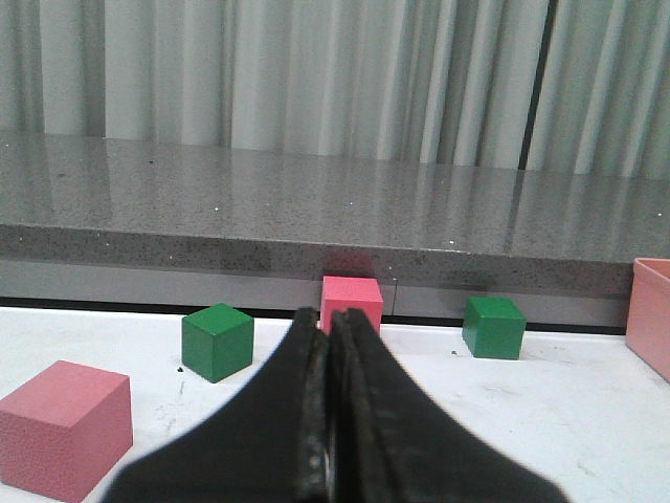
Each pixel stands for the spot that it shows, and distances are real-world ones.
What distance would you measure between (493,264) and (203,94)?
0.815 meters

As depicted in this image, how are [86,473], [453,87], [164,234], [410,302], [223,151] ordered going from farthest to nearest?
1. [453,87]
2. [223,151]
3. [410,302]
4. [164,234]
5. [86,473]

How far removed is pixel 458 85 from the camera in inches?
46.93

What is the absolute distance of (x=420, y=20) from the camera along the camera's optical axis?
1.140 meters

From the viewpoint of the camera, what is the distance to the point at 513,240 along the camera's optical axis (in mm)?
642

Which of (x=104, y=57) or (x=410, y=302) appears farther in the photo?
(x=104, y=57)

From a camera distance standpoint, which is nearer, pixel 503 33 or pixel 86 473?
pixel 86 473

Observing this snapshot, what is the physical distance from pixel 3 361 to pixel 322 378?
49.7 cm

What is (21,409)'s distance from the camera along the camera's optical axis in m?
0.325

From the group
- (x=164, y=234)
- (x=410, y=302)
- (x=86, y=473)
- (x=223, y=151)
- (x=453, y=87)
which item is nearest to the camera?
(x=86, y=473)

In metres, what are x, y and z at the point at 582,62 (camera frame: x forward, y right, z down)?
(1.182, 0.563, -0.378)

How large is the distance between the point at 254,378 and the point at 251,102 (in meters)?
1.112

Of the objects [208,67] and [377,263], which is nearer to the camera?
[377,263]

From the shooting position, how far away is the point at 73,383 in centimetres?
35.5

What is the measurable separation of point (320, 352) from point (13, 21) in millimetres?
1249

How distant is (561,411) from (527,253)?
0.190 m

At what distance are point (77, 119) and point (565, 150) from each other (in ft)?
3.692

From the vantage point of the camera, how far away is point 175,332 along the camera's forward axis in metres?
0.548

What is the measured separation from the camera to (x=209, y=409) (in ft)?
1.412

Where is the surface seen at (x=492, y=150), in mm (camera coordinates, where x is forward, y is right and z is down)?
(1231, 375, -186)

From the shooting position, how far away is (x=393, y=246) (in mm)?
581

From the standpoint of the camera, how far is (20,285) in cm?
57.8

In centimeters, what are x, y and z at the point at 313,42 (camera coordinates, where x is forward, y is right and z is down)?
(113.2, -4.9, -40.8)
